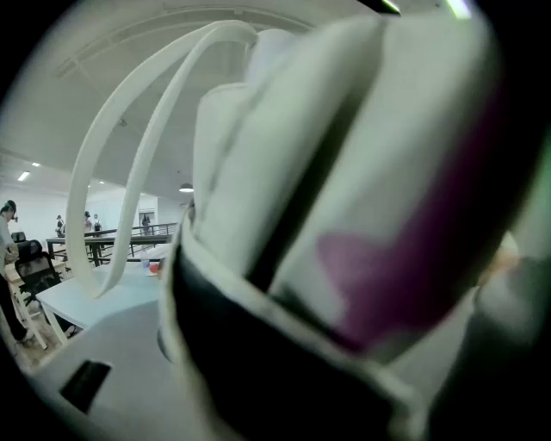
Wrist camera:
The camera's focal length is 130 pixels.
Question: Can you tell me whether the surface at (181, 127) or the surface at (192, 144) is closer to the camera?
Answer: surface at (181, 127)

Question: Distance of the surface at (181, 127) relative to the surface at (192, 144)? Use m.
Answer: 0.85

